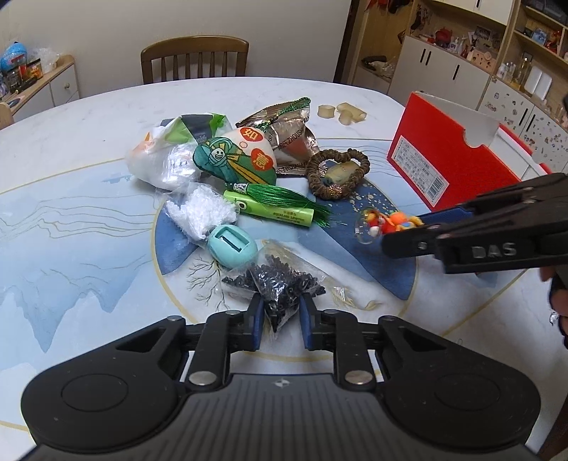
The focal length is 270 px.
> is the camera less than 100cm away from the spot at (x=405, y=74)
No
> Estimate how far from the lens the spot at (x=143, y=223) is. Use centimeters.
21.3cm
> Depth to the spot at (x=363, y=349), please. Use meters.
0.074m
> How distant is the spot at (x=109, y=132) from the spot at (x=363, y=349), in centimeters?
41.1cm
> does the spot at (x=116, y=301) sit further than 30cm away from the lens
No
